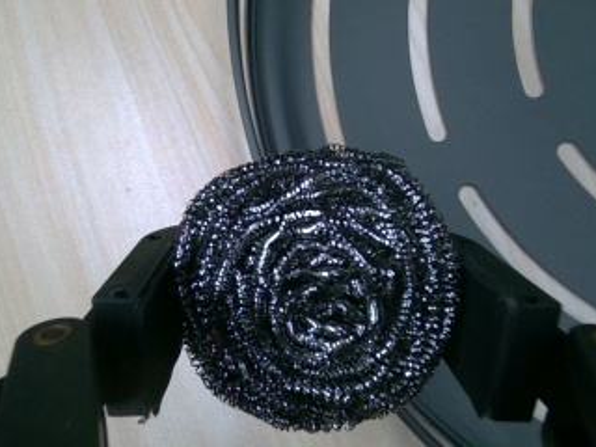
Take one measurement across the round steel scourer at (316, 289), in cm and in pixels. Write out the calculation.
Real size: about 4.6 cm
Endpoints: (184, 307), (457, 271)
Size in pixels = sqrt((457 - 184)^2 + (307 - 271)^2) = 275 px
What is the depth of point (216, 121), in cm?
18.2
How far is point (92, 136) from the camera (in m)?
0.191
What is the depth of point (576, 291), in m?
0.156
